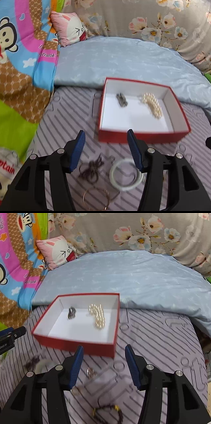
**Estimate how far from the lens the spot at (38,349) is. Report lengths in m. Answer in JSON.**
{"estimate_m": 0.264}

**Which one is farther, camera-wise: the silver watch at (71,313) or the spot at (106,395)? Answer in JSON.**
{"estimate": "silver watch at (71,313)"}

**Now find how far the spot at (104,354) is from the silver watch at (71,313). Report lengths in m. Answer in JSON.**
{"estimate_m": 0.195}

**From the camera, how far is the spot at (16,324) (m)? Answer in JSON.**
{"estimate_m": 0.386}

